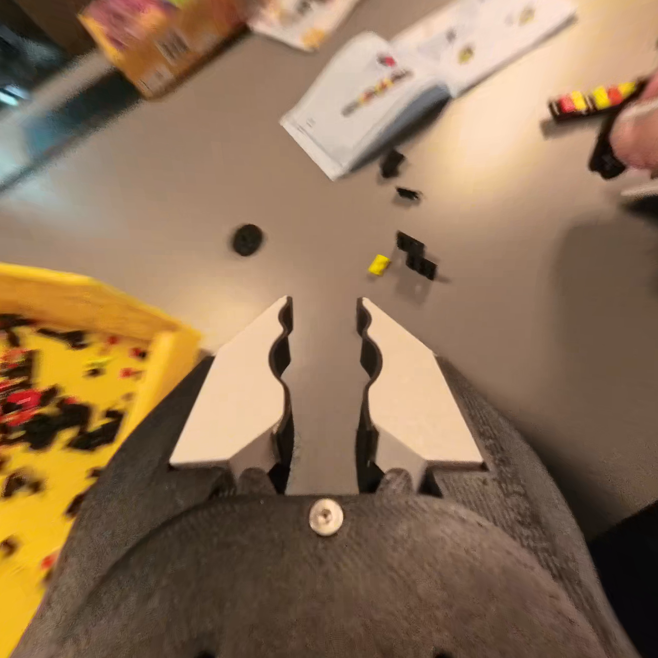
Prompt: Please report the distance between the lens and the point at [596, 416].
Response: 16.2 centimeters

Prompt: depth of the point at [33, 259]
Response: 30.9 centimeters

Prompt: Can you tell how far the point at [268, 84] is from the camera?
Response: 31.2 centimeters

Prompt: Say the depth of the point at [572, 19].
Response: 24.9 centimeters

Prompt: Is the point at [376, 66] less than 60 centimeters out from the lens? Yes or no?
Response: yes

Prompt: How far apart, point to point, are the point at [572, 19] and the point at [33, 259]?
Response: 58.9 centimeters

